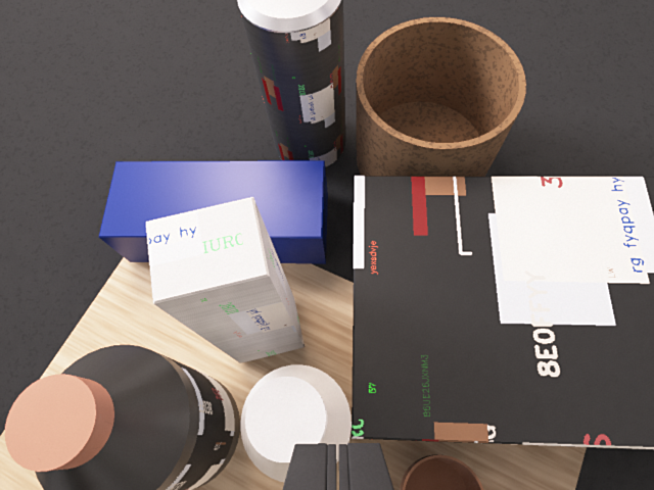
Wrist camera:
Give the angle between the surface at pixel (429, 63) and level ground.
89°.
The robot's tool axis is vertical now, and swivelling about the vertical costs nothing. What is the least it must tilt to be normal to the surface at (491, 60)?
90°.
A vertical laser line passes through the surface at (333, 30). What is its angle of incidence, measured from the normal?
90°.
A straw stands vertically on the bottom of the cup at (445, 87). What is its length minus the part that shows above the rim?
7.3cm.
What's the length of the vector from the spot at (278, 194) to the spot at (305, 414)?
14.8cm.
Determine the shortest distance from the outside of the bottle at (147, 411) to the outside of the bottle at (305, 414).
1.7cm.
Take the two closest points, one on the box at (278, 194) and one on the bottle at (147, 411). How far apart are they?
7.3cm.
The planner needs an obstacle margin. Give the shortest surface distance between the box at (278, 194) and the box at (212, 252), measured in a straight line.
2.4cm.
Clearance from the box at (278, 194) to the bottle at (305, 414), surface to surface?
7.8cm.
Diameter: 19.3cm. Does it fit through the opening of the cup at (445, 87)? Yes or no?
No.
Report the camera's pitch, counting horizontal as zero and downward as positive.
67°.
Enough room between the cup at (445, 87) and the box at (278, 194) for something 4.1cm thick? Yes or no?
No.
